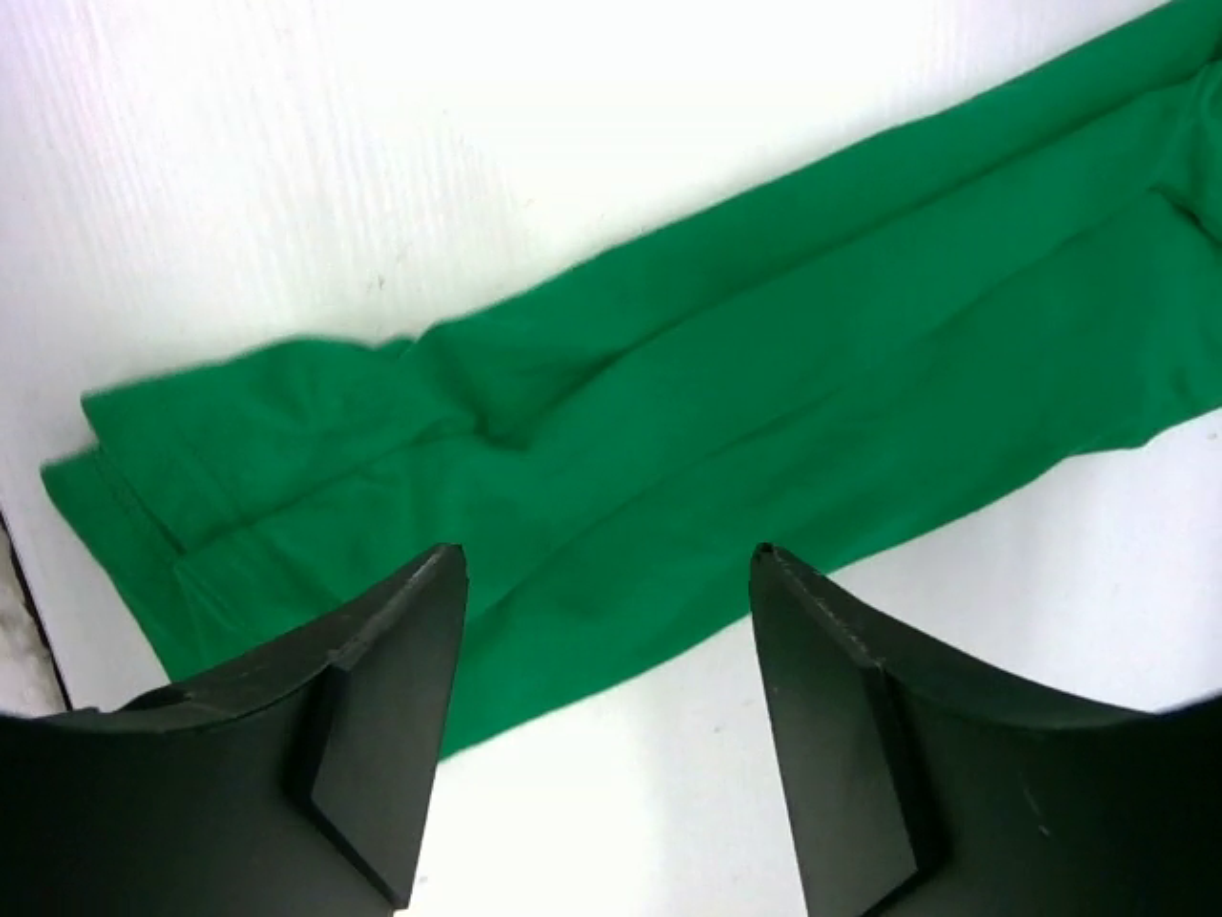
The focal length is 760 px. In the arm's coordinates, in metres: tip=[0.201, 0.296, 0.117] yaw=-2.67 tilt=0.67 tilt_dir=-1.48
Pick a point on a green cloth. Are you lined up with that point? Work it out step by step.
Green cloth: pixel (833, 362)
Where the gripper would land, going straight down: (522, 450)
Offset right in the image ~ 0.115 m
Offset up in the image ~ 0.023 m
Image right, in the arm's axes = (cos(yaw), sin(yaw)) = (cos(-2.67), sin(-2.67)) = (-0.891, -0.454)
Image up, in the arm's axes = (-sin(yaw), cos(yaw)) = (0.454, -0.891)
Move = offset right * image right + offset up * image up = 0.115 * (-0.891, -0.454) + 0.023 * (0.454, -0.891) = (-0.092, -0.073) m
Target = tip + move = (0.201, 0.296) + (-0.092, -0.073) = (0.109, 0.223) m
Distance to move = sqrt((-0.092)**2 + (-0.073)**2) = 0.117 m
Lined up (within 0.02 m)? 0.117 >= 0.02, so no
